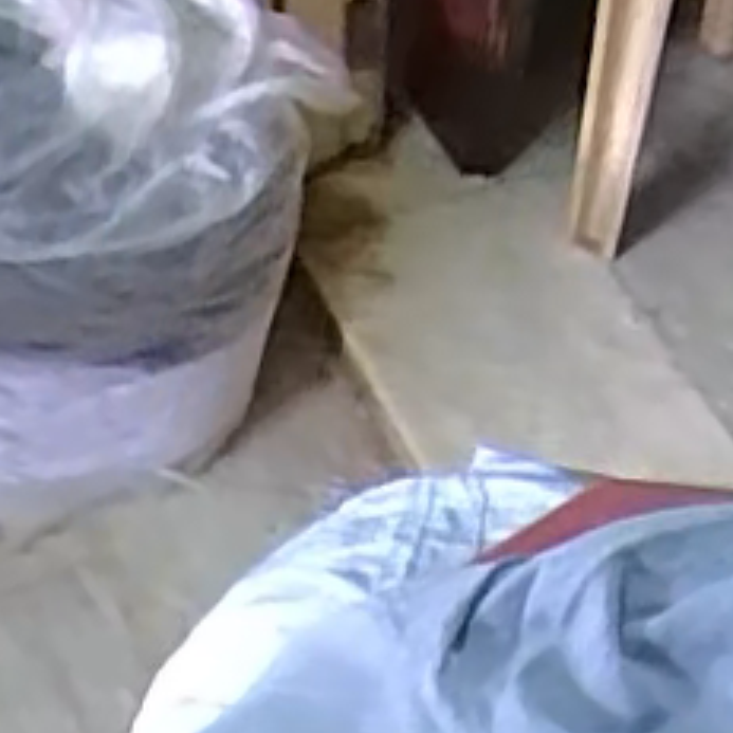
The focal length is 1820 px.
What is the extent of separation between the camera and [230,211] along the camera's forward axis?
1.642m

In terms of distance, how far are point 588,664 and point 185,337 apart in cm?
104.7

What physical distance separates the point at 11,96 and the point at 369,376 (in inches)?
17.14

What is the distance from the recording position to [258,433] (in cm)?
189.3

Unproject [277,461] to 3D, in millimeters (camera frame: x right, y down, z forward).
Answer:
(-91, 98, 1862)

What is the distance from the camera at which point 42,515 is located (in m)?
1.770

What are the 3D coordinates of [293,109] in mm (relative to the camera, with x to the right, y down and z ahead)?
(-66, -231, 1676)

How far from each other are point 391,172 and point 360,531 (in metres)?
0.966

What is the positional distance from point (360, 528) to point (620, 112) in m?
0.858

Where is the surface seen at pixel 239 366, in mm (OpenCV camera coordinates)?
(-118, 1, 1697)

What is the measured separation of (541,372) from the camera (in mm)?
1887

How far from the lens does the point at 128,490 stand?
1.767 m

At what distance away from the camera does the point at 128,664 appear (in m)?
1.587

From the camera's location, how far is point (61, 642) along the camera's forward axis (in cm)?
160.0

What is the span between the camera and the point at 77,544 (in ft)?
5.763

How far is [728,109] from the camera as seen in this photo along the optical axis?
2.173 metres
